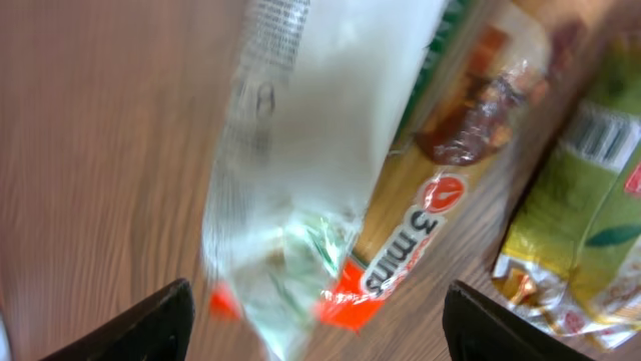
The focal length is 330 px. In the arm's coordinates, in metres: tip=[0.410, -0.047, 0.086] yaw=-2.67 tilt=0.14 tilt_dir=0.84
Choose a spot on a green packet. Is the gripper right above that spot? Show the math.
Green packet: at (566, 276)
Spot straight below the gripper: (333, 205)
Gap right in the image ≈ 0.111 m
Gap up in the image ≈ -0.036 m
Image right, in the arm's axes = (cos(yaw), sin(yaw)) = (cos(-2.67), sin(-2.67)) = (-0.891, -0.454)
Image up, in the arm's axes = (-sin(yaw), cos(yaw)) = (0.454, -0.891)
Move = gap right × image right + gap up × image up = 0.111 × (-0.891, -0.454) + (-0.036) × (0.454, -0.891) = (-0.115, -0.018) m
Target = tip + move = (0.410, -0.047) + (-0.115, -0.018) = (0.295, -0.065) m
Length of the move = √((-0.115)² + (-0.018)²) = 0.116 m
Lined up (within 0.02 m)? 0.116 ≥ 0.02, so no
